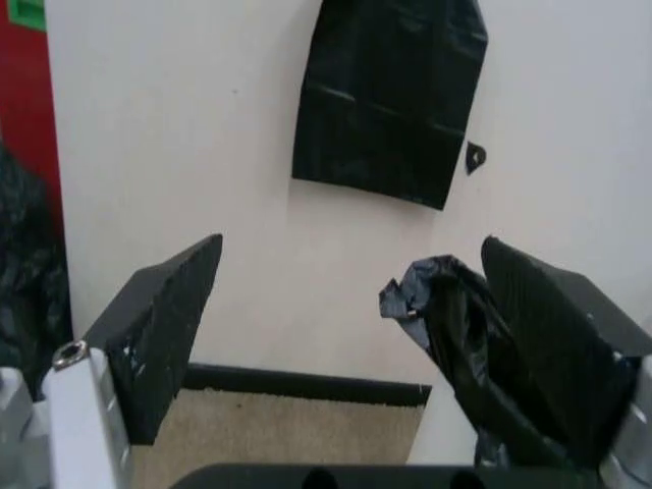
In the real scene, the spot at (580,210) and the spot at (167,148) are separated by 87 centimetres, point to point.
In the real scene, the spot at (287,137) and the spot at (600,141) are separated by 66 centimetres, point to point.
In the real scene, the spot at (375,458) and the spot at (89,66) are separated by 77 centimetres, point to point.
